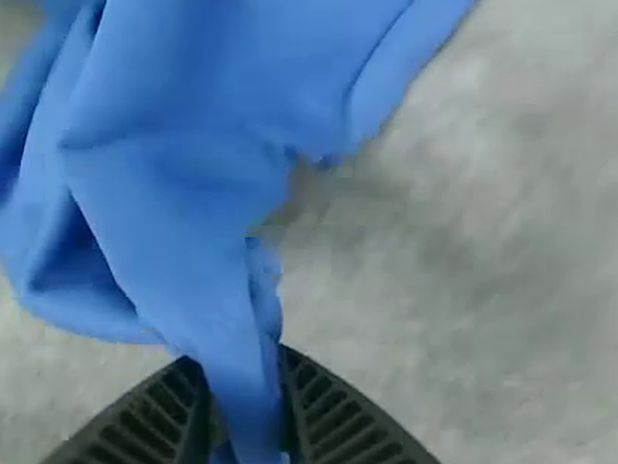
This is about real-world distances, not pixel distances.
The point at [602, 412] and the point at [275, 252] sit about 16.1 cm from each other.
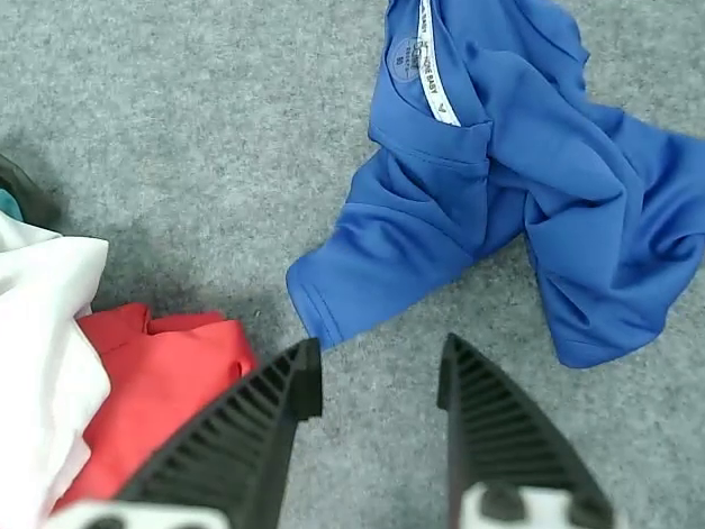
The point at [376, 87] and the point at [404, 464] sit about 19.4 cm from each other.
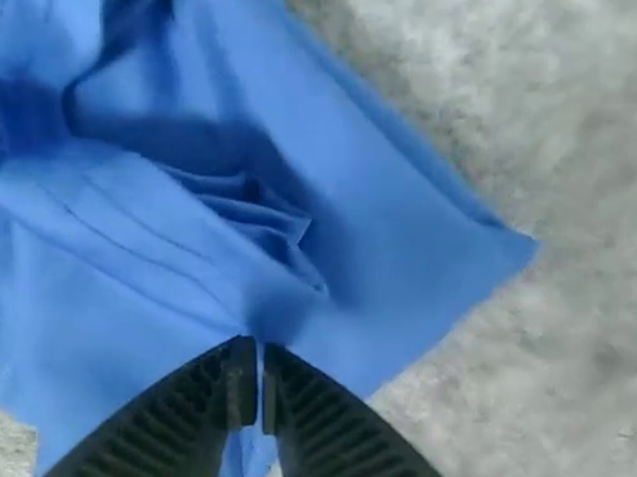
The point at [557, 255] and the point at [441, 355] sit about 4.6 cm from each other.
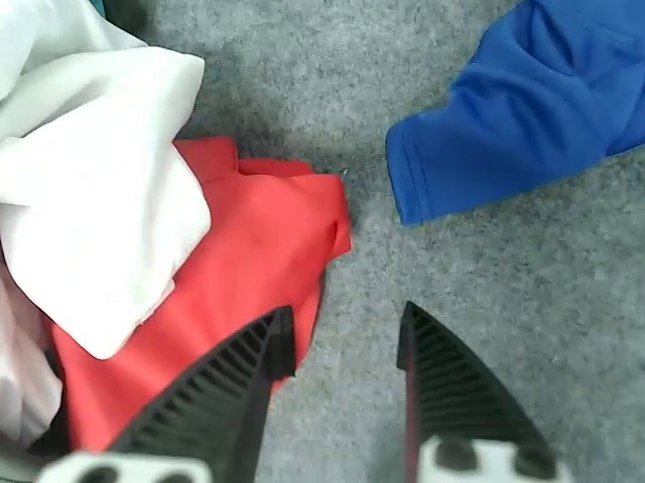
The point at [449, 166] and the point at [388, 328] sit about 8.6 cm from each other.
